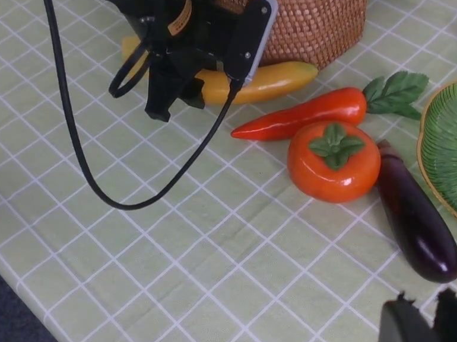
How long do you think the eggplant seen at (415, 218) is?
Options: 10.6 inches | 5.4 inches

5.4 inches

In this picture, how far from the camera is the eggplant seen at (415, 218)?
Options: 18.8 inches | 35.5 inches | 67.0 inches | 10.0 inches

18.8 inches

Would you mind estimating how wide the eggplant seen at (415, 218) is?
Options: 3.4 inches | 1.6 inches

1.6 inches

